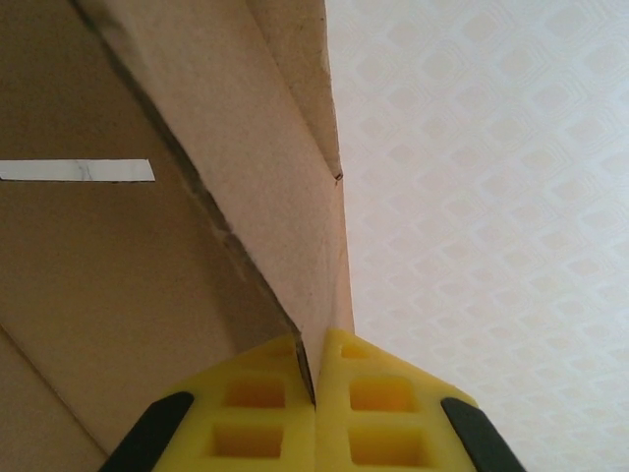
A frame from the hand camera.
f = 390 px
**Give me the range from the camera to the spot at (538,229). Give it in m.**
0.438 metres

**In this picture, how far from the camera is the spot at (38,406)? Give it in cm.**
17.9 centimetres

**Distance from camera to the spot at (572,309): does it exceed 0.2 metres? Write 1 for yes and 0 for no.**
1

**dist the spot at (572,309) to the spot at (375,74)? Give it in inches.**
14.7 inches

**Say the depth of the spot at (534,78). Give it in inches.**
14.3 inches

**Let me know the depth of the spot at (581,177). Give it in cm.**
39.3 centimetres

